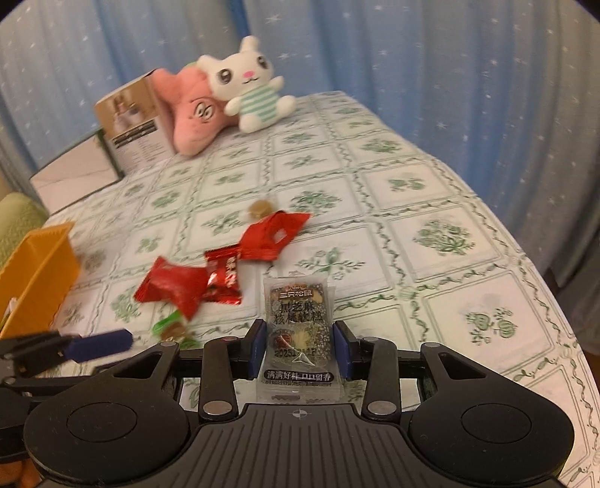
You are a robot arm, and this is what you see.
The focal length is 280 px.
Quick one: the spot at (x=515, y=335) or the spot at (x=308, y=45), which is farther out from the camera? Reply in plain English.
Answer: In terms of distance to the camera, between the spot at (x=308, y=45) and the spot at (x=515, y=335) the larger belongs to the spot at (x=308, y=45).
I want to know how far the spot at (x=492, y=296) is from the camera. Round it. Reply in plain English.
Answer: In camera coordinates, the spot at (x=492, y=296) has a depth of 17 cm.
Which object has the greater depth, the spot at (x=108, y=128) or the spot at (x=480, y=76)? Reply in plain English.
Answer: Of the spot at (x=108, y=128) and the spot at (x=480, y=76), the one with the larger depth is the spot at (x=480, y=76).
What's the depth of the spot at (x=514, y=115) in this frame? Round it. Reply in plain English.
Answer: The spot at (x=514, y=115) appears at a camera distance of 57 cm.
